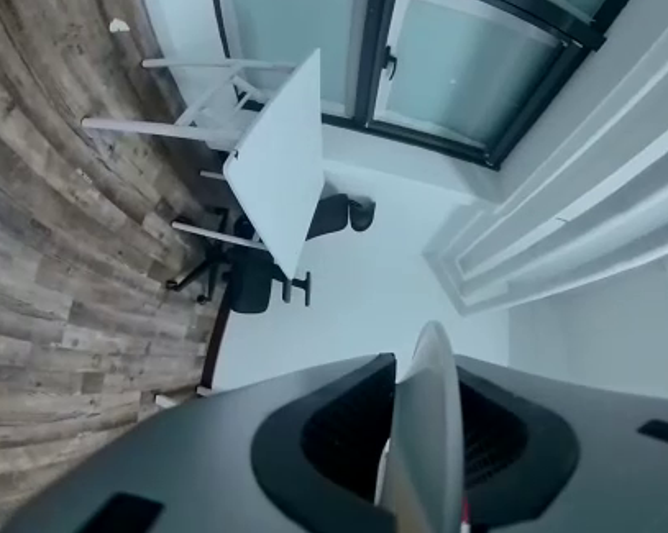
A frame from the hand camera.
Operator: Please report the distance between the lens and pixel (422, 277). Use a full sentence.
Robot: The camera is separated from pixel (422, 277) by 195.5 centimetres.
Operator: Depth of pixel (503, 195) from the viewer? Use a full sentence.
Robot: The distance from the camera to pixel (503, 195) is 109.9 centimetres.
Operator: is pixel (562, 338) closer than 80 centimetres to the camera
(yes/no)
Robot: no
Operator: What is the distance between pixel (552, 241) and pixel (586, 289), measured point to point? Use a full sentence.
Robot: The estimated distance from pixel (586, 289) to pixel (552, 241) is 138.5 centimetres.
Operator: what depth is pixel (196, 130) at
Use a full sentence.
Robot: Looking through the camera, pixel (196, 130) is about 54.2 centimetres away.
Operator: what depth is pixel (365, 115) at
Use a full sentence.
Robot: Along the camera's viewing axis, pixel (365, 115) is 118.1 centimetres out.
